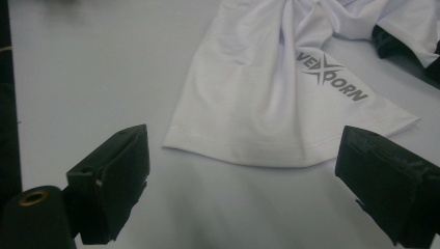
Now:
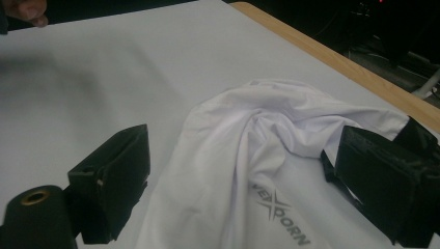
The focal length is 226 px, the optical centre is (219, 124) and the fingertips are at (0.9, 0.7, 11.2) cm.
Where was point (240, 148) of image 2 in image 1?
[285, 12]
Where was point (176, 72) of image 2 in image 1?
out of view
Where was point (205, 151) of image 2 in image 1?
[247, 23]
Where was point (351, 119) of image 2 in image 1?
out of view
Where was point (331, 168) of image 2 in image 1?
[388, 37]
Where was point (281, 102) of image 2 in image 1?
out of view
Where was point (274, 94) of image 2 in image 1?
out of view
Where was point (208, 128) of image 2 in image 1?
[248, 3]
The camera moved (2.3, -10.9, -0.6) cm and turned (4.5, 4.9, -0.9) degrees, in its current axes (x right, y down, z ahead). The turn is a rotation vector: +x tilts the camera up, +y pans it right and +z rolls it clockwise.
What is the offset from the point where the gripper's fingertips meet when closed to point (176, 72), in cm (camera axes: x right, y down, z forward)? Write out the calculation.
In image 1: out of view, so can't triangulate
Estimated depth: about 35.5 cm
Right of the camera = (x - centre x) * depth / focal length = (176 - 219) * 35.5 / 226 = -6.8 cm
Down from the camera = (y - centre y) * depth / focal length = (72 - 124) * 35.5 / 226 = -8.2 cm
From the fingertips = (right, down, depth) - fingertips = (-6.8, -8.2, 35.5) - (0.9, 0.7, 11.2) = (-7.7, -8.9, 24.3) cm
Would closing now pinch that exact spot? no
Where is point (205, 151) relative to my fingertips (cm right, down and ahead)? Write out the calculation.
In image 1: (247, 23)
Lens distortion: small
Without the rotation = (247, 23) rotated by (-4.5, -4.9, 0.9) degrees = (228, 45)
Disparity in y = 45 - 151 = -106 px
Pixels from centre = 45 - 124 = -79 px
Depth = (focal length * move down - pixels from centre * move ahead) / disparity = (226 * (-10.9) - (-79) * (-0.6)) / (-106) = (-2463.4 - 47.4) / (-106) = -2510.8 / (-106) = 23.7 cm
Right of the camera = (x - centre x) * depth / focal length = (205 - 219) * 23.7 / 226 = -1.5 cm
Down from the camera = (y - centre y) * depth / focal length = (151 - 124) * 23.7 / 226 = 2.8 cm
From the fingertips = (right, down, depth) - fingertips = (-1.5, 2.8, 23.7) - (0.9, 0.7, 11.2) = (-2.4, 2.1, 12.5) cm
Would closing now pinch that exact spot? no
